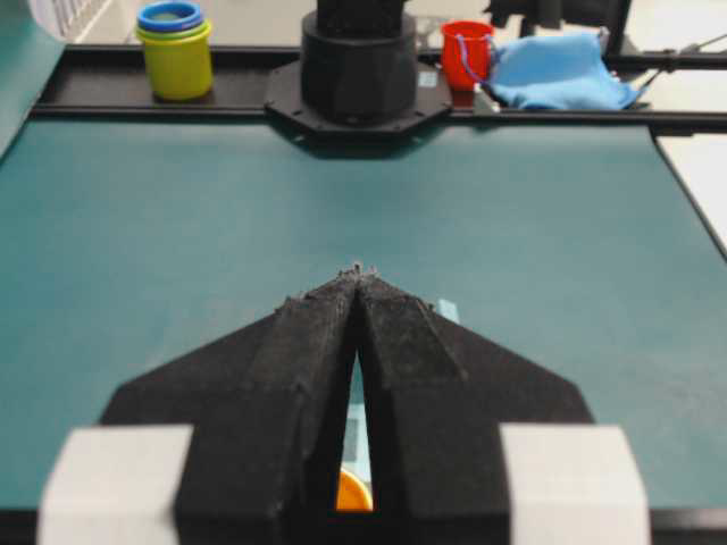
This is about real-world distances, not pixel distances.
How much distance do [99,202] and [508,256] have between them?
0.271m

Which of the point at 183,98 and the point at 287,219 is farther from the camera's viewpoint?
the point at 183,98

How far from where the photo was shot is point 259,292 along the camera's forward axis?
408 mm

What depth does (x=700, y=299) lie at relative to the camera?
41.2 cm

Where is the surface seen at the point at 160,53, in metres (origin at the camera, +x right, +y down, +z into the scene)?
(-0.153, -0.172, 0.580)

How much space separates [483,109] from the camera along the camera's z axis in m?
0.575

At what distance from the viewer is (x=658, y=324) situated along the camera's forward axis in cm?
39.4

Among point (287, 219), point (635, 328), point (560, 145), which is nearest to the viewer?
point (635, 328)

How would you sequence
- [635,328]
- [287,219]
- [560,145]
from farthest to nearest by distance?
[560,145]
[287,219]
[635,328]

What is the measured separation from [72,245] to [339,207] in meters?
0.170

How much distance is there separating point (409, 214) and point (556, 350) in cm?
14.6

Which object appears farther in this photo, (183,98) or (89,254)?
(183,98)

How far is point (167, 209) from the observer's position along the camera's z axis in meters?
0.479

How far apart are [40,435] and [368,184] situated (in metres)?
0.273

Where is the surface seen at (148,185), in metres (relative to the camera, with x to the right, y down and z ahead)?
(-0.141, -0.057, 0.502)

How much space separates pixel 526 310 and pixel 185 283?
19.3 cm

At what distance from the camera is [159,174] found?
20.34 inches

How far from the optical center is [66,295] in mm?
407

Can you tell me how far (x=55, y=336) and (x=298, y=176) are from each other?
0.678 feet

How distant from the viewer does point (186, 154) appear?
540 millimetres

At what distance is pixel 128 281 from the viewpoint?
0.417m

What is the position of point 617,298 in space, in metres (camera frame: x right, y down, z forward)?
(0.152, 0.017, 0.410)

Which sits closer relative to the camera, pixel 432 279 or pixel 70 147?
pixel 432 279
